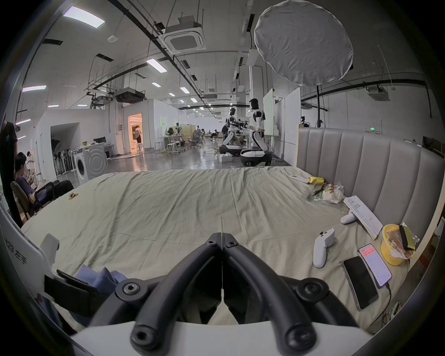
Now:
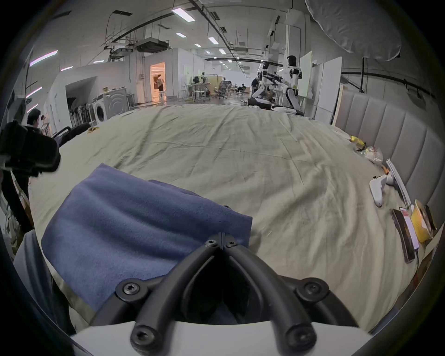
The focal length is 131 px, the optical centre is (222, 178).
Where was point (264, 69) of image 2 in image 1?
[231, 115]
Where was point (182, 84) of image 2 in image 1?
[158, 136]
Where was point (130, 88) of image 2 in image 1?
[110, 139]
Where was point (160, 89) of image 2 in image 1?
[138, 140]
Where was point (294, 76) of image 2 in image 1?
[257, 119]
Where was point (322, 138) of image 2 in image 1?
[271, 198]
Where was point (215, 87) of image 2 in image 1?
[189, 137]
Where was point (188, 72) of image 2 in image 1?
[163, 123]
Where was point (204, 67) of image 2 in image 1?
[178, 116]
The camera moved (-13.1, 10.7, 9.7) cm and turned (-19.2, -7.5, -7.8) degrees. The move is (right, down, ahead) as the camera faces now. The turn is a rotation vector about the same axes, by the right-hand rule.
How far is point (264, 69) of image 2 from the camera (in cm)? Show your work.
In image 1: (231, 115)
Lens distortion: too large to triangulate
Estimated depth ≈ 280.7 cm
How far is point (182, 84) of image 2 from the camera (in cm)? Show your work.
In image 1: (158, 136)
Lens distortion: too large to triangulate
Estimated depth ≈ 544.3 cm
